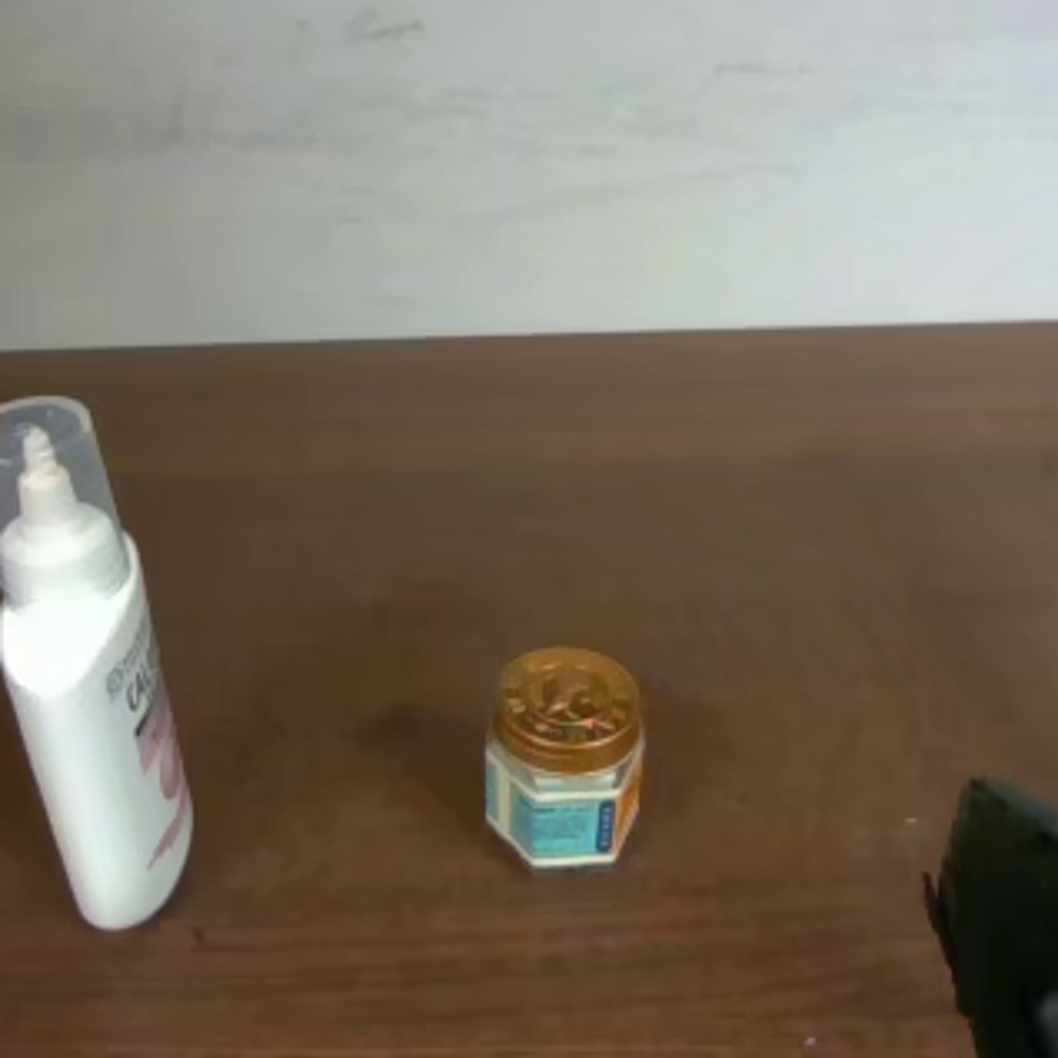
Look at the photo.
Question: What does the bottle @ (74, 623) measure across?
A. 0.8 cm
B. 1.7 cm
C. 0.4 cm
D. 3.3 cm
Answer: D

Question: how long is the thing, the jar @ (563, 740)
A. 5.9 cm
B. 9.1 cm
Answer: A

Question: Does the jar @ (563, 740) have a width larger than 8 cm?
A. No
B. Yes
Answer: A

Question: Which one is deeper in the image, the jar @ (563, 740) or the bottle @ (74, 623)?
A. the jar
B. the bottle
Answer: A

